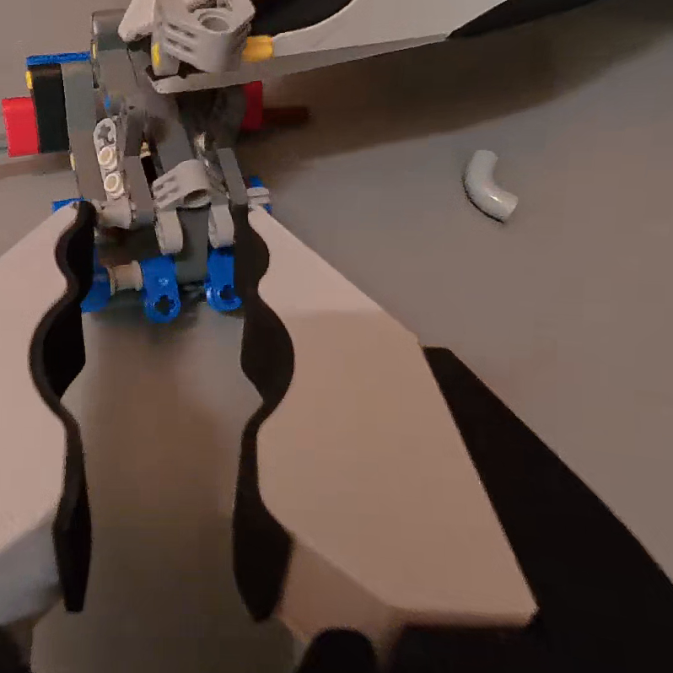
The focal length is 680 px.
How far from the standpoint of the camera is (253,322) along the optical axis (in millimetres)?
109

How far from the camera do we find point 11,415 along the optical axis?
3.04 inches

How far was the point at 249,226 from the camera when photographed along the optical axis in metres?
0.123

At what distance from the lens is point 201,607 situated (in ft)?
0.499

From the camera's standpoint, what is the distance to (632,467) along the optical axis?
18.8cm

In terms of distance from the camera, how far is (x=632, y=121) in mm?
229

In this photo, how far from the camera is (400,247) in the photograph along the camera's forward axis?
0.642 ft
